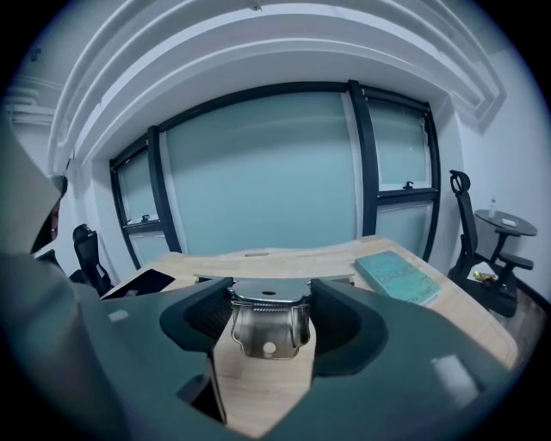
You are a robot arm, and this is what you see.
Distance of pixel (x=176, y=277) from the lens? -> 0.460 m
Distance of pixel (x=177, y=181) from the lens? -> 0.913 m
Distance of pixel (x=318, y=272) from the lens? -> 0.428 m
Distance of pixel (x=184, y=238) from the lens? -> 1.042 m
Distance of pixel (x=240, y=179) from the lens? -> 0.884 m
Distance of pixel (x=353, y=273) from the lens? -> 0.383 m
